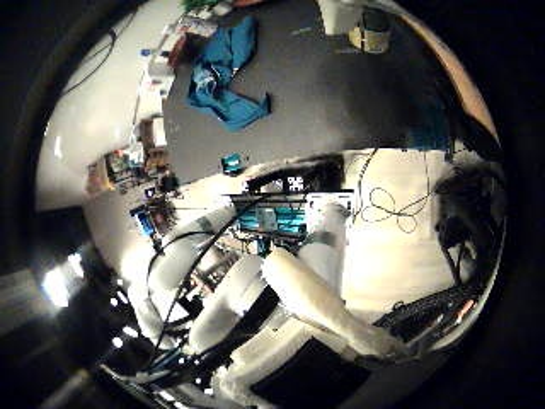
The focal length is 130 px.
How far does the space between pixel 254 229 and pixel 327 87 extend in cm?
54.8

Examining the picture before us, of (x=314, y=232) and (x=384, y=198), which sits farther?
(x=384, y=198)

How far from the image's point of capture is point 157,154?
1095 mm

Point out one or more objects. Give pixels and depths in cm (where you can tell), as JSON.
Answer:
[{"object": "small teal block", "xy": [230, 162]}, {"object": "crumpled teal fabric cloth", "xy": [225, 80]}, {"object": "dark grey flat mat", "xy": [341, 92], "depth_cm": 18.1}]

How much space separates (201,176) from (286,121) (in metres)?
0.420

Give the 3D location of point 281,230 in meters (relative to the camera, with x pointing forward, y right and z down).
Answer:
(0.495, 0.045, 0.116)

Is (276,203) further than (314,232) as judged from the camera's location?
Yes

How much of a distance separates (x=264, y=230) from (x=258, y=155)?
319 millimetres

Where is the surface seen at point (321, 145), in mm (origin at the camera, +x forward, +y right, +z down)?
(245, 105, -114)

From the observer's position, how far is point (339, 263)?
0.197 metres

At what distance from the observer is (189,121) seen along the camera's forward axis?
44.6 centimetres

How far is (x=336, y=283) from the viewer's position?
16.5 centimetres

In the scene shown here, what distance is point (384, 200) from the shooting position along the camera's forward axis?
32.97 inches

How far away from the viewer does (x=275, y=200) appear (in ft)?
1.512

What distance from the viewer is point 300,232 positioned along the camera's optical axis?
1.507 ft

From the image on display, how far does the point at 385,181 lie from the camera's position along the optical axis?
785 millimetres

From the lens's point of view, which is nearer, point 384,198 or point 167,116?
point 167,116

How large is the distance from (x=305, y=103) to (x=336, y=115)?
0.069 meters
